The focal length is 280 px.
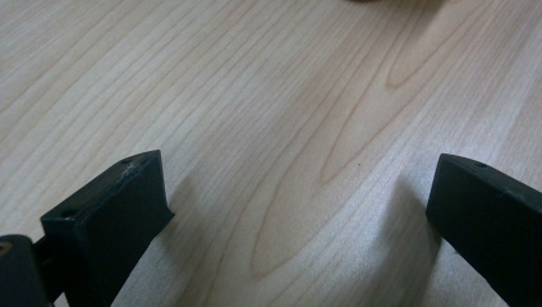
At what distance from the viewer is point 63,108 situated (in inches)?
4.44

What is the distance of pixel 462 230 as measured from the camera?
0.075 meters

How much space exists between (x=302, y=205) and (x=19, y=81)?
130mm

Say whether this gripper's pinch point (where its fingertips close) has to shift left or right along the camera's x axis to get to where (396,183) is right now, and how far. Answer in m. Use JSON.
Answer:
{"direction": "right", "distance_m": 0.036}

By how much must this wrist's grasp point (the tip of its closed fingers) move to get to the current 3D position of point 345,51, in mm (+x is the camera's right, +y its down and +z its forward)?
(23, -52, 7)

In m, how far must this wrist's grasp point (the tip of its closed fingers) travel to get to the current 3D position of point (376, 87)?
0.049

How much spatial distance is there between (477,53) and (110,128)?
0.516 ft

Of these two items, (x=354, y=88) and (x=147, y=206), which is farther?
(x=354, y=88)

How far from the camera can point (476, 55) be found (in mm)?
119

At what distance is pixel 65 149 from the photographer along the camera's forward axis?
0.107 meters

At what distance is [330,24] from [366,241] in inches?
3.70

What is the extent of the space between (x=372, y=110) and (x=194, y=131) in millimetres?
71

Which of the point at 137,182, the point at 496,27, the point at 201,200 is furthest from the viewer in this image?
the point at 496,27

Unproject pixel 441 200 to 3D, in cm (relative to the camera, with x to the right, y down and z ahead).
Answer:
(5.0, 1.4, 8.2)

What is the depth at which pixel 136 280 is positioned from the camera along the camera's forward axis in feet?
0.297

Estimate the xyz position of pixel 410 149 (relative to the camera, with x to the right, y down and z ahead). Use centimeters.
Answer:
(5.3, -0.2, 10.5)

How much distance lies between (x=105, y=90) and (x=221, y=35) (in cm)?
5.5

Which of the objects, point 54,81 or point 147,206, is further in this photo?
point 54,81

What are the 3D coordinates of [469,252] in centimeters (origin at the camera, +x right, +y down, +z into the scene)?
(5.2, 2.6, 7.2)

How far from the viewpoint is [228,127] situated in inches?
4.29

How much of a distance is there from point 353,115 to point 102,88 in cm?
10.4

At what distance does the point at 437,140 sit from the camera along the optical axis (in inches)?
4.17

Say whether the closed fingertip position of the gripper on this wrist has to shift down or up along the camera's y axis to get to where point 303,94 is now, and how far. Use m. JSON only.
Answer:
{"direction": "up", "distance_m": 0.032}

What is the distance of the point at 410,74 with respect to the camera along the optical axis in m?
0.116

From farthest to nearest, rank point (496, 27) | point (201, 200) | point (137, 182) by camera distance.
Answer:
point (496, 27) → point (201, 200) → point (137, 182)

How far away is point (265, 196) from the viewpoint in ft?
0.327
